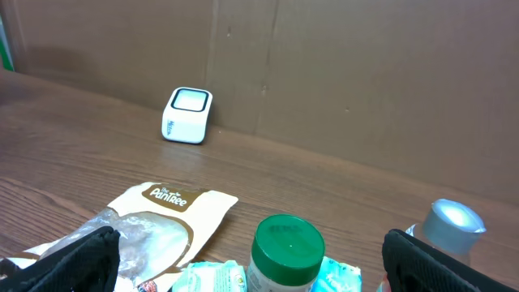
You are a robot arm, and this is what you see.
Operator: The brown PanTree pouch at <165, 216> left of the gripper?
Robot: Yes
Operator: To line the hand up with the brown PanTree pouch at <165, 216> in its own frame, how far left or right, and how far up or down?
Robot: Left 11.0 centimeters, down 13.5 centimeters
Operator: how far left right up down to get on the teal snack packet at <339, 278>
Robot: Right 8.6 centimeters, down 17.3 centimeters
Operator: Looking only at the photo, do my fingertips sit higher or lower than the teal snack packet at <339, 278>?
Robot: Higher
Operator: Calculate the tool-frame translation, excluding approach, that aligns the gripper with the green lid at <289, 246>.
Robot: Right 2.7 centimeters, down 10.7 centimeters
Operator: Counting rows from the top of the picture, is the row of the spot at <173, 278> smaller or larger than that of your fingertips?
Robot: Larger
